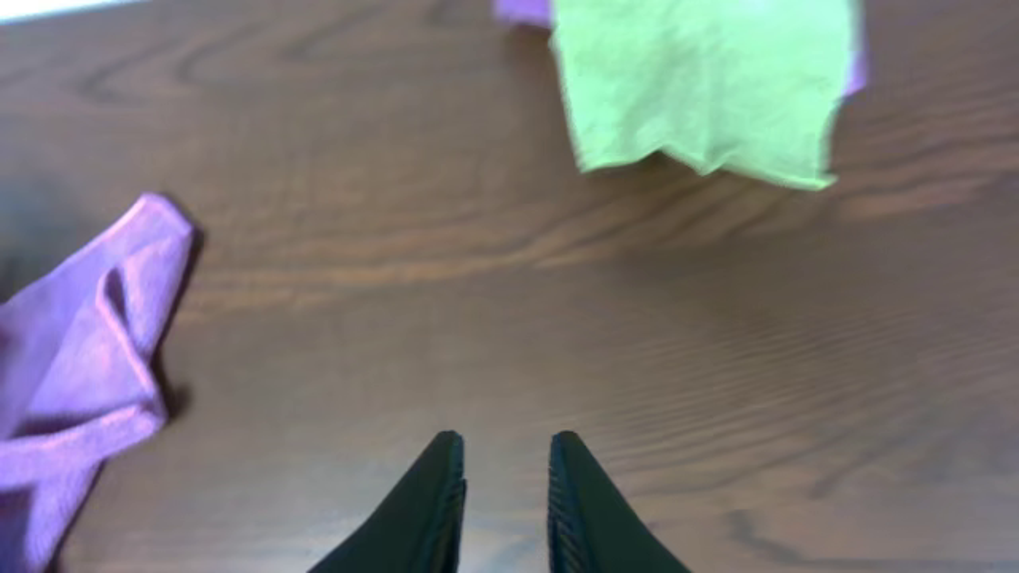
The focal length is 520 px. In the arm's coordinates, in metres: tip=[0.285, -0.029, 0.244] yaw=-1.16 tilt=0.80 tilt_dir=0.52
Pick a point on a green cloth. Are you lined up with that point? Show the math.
Green cloth: pixel (706, 78)
Where the gripper would land if lowered straight down: (547, 478)
Offset right in the picture ≈ 0.121 m
Offset up in the picture ≈ 0.271 m
Picture right, in the arm's axes = (cos(yaw), sin(yaw)) = (cos(-1.16), sin(-1.16)) = (0.399, -0.917)
Picture up, in the arm's axes = (-sin(yaw), cos(yaw)) = (0.917, 0.399)
Move = offset right · picture right + offset up · picture up = 0.121 · (0.399, -0.917) + 0.271 · (0.917, 0.399) = (0.297, -0.003) m
Goal = tip + move = (0.285, -0.029) + (0.297, -0.003) = (0.582, -0.032) m
Length of the move = √(0.297² + (-0.003)²) = 0.297 m
Lined up (within 0.02 m)? 0.297 ≥ 0.02, so no
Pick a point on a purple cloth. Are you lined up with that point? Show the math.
Purple cloth: pixel (83, 320)
Where the gripper would land if lowered straight down: (547, 478)
Offset right in the picture ≈ -0.339 m
Offset up in the picture ≈ 0.105 m
Picture right, in the arm's axes = (cos(yaw), sin(yaw)) = (cos(-1.16), sin(-1.16)) = (0.399, -0.917)
Picture up, in the arm's axes = (-sin(yaw), cos(yaw)) = (0.917, 0.399)
Move = offset right · picture right + offset up · picture up = -0.339 · (0.399, -0.917) + 0.105 · (0.917, 0.399) = (-0.039, 0.353) m
Goal = tip + move = (0.285, -0.029) + (-0.039, 0.353) = (0.246, 0.324) m
Length of the move = √((-0.039)² + 0.353²) = 0.355 m
Lined up (within 0.02 m)? 0.355 ≥ 0.02, so no
